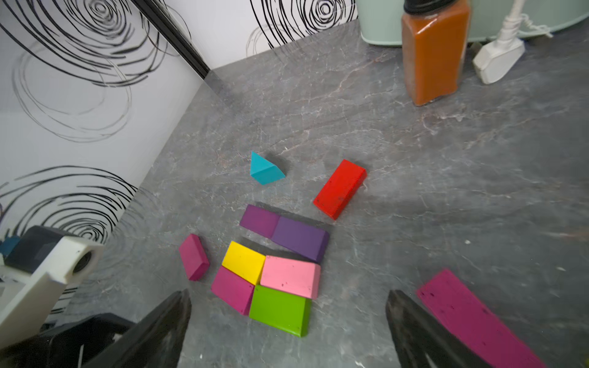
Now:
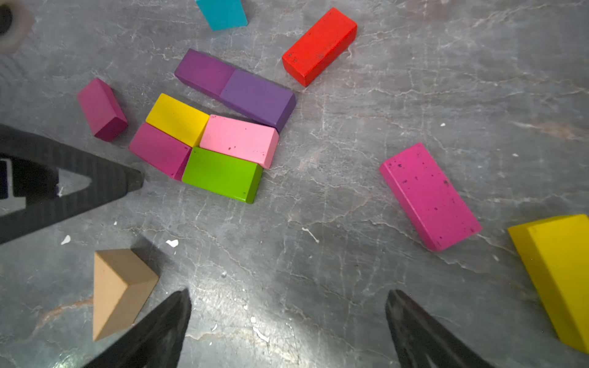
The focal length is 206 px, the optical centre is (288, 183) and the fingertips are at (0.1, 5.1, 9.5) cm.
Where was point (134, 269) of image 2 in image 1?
out of view
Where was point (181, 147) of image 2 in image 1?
[247, 285]
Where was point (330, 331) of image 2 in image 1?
out of view
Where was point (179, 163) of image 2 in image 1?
[246, 300]
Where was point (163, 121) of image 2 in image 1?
[233, 263]
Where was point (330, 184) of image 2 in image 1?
[373, 312]
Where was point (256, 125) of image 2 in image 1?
[301, 262]
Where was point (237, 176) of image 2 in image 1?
[290, 310]
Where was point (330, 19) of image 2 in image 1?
[343, 169]
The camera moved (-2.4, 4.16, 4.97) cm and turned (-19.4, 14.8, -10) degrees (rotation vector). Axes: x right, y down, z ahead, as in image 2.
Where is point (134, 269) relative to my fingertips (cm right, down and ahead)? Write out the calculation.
In image 1: out of view, so can't triangulate
Estimated depth ~ 16.0 cm
Right of the camera ~ -11.9 cm
Down from the camera ~ 6.3 cm
From the fingertips = (right, down, depth) - fingertips = (-11.9, 6.3, 16.0) - (0.1, 5.1, 9.5) = (-12.0, 1.2, 6.5) cm
If I closed now, would that point be between the fingertips? no
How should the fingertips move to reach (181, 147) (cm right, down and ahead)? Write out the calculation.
In image 1: (247, 285)
Lens distortion: small, but non-square pixels can throw off triangulation
Estimated depth ~ 17.6 cm
Right of the camera ~ -9.1 cm
Down from the camera ~ -2.9 cm
From the fingertips = (right, down, depth) - fingertips = (-9.1, -2.9, 17.6) - (0.1, 5.1, 9.5) = (-9.2, -8.0, 8.1) cm
If I closed now, would that point be between the fingertips? no
